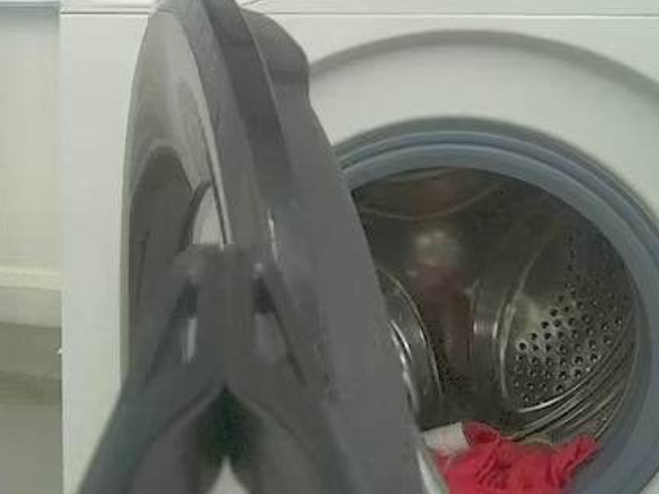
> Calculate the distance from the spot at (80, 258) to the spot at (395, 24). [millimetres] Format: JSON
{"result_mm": 295}
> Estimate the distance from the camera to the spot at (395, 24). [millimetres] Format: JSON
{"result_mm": 537}
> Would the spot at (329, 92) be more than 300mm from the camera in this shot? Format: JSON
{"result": true}
